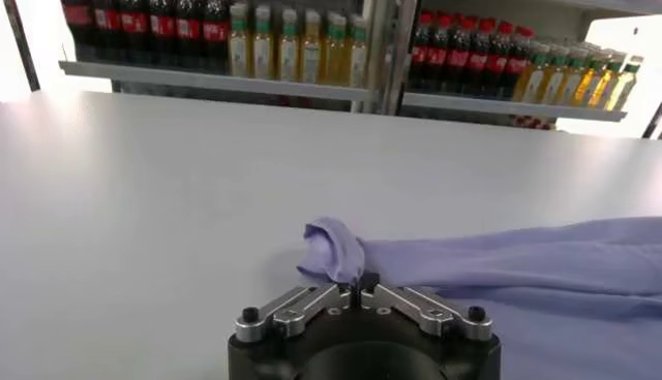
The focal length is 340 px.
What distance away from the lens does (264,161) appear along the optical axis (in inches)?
15.33

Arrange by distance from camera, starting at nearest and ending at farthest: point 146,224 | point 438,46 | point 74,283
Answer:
1. point 74,283
2. point 146,224
3. point 438,46

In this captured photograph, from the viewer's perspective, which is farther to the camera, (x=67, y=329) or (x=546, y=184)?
(x=546, y=184)

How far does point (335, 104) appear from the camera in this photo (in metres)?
1.33

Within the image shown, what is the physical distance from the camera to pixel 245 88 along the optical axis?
1.04m

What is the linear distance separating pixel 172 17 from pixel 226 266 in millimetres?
969

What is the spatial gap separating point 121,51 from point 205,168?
0.87 metres

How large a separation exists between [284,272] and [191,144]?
239 mm

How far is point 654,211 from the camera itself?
1.332 feet

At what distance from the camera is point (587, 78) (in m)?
1.18

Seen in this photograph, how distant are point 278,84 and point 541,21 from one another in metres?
1.18

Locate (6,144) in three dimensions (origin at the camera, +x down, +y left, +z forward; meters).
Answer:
(-0.053, 0.334, 0.349)

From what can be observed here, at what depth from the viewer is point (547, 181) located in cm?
44.6

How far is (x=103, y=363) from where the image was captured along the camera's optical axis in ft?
0.56

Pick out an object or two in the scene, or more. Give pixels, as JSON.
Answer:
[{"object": "T-shirt", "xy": [516, 263]}]

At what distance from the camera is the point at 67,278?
213mm

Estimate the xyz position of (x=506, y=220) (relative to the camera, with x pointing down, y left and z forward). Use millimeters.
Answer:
(25, -177, 344)

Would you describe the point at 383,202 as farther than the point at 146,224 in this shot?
Yes
